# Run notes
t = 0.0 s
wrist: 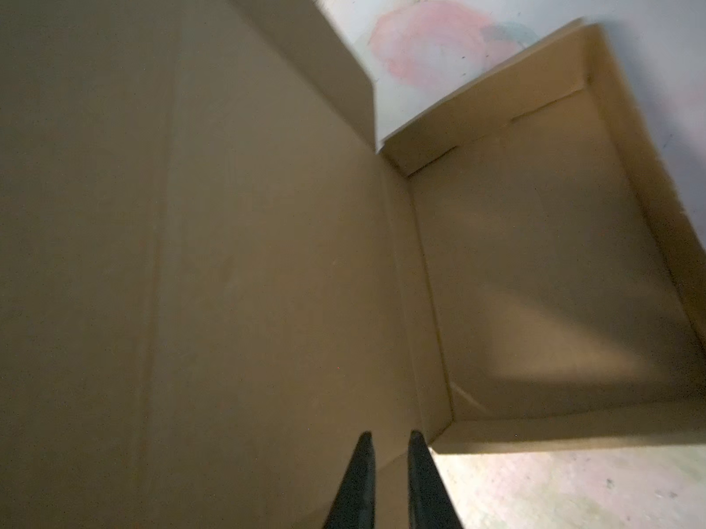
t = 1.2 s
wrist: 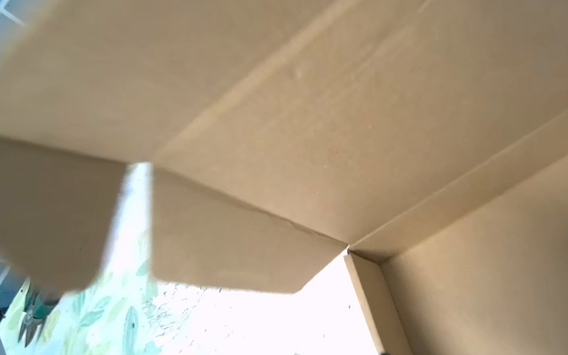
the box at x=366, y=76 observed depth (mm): 85
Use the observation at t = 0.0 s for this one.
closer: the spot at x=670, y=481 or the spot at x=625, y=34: spot at x=670, y=481
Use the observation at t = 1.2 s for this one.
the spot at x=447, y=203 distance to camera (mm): 188
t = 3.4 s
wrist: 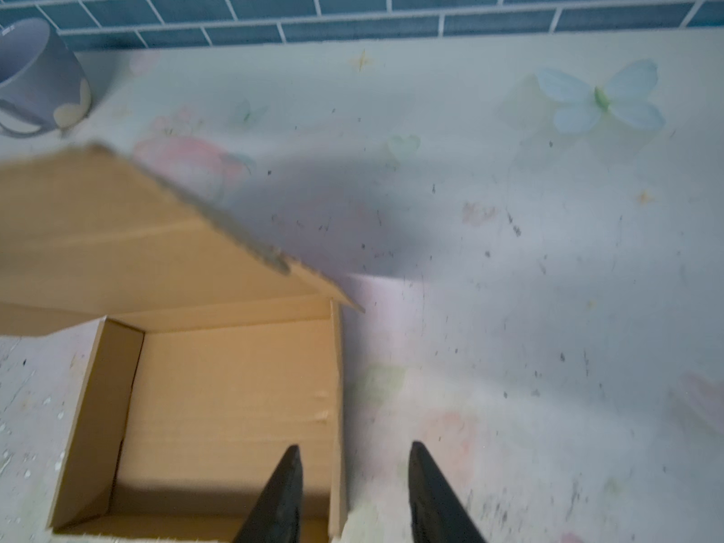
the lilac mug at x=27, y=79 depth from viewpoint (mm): 357
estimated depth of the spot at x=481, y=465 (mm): 213
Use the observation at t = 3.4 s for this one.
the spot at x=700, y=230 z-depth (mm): 253
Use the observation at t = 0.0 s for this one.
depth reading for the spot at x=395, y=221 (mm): 219
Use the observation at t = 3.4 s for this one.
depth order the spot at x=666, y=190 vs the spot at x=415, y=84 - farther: spot at x=415, y=84
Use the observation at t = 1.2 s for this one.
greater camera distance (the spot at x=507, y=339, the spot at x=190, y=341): spot at x=190, y=341
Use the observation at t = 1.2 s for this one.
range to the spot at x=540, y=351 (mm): 158
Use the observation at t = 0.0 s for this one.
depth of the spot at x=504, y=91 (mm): 197
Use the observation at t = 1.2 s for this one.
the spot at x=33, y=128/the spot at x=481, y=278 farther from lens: spot at x=481, y=278
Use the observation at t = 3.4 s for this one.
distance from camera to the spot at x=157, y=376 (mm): 270
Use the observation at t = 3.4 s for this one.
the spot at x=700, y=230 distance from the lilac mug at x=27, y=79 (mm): 695
